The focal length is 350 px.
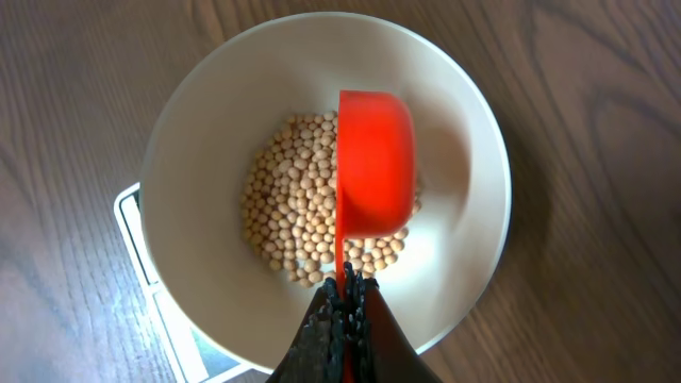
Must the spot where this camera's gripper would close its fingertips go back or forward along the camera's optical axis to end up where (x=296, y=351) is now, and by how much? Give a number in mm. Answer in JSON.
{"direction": "back", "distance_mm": 28}

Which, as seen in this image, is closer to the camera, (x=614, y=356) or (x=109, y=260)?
(x=614, y=356)

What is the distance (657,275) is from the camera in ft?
0.759

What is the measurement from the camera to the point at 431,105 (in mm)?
181

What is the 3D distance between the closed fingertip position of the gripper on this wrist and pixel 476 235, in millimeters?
90

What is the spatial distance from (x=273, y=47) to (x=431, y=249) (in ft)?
0.453

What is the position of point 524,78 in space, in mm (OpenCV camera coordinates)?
(142, -85, 261)

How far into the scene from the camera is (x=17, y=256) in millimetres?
268

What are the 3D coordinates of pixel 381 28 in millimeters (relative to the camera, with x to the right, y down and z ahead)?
(21, -78, 166)

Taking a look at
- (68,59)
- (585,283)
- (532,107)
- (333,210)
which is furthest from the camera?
(68,59)

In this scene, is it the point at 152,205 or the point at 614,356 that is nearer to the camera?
the point at 152,205

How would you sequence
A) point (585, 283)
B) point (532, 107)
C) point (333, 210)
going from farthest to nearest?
1. point (532, 107)
2. point (585, 283)
3. point (333, 210)

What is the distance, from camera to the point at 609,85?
255 millimetres

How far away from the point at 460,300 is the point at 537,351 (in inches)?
5.21

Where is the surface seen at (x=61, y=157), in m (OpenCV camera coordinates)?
(-0.225, -0.026, 0.279)

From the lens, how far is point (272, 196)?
0.704 feet

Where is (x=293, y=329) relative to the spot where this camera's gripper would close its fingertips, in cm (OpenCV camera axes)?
(-2.2, 3.6, 7.9)

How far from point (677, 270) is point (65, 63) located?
0.494m

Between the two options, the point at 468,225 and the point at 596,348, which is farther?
the point at 596,348

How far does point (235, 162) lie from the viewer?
0.708 feet

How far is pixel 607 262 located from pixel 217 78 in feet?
0.903

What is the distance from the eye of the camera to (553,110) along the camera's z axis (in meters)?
0.255

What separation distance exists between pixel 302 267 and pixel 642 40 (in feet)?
0.988

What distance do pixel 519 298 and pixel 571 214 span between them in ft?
0.231

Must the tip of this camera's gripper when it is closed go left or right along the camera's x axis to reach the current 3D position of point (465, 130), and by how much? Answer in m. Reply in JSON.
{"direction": "right", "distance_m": 0.062}

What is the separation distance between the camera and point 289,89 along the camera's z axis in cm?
20.8

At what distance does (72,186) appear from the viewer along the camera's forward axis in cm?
27.4
